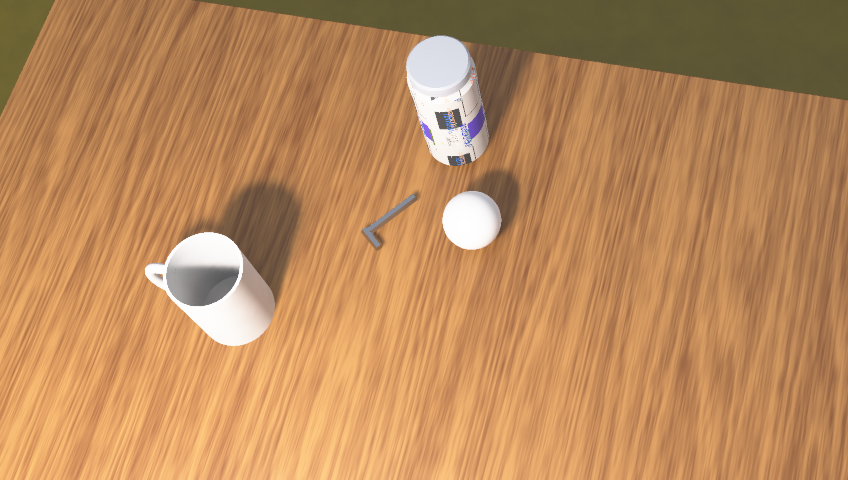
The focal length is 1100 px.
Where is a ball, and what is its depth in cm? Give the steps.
Pixel: (471, 220)
Endpoints: (451, 199), (492, 240)
Span in the image = sqrt((492 - 451)^2 + (240 - 199)^2) = 58 px
True span: about 5.5 cm
Distance = focal length * true span / span in the image = 1100 * 5.5 / 58 = 104.3 cm
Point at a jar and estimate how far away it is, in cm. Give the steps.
Pixel: (448, 100)
Endpoints: (416, 108), (480, 92)
Span in the image = sqrt((480 - 416)^2 + (108 - 92)^2) = 66 px
True span: about 6.1 cm
Distance = focal length * true span / span in the image = 1100 * 6.1 / 66 = 101.7 cm
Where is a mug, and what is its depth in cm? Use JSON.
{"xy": [210, 280], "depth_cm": 108.9}
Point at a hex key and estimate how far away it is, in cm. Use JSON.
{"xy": [384, 220], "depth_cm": 109.9}
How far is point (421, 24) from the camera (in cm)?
208.2
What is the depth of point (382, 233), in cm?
110.2
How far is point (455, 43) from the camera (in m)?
1.000
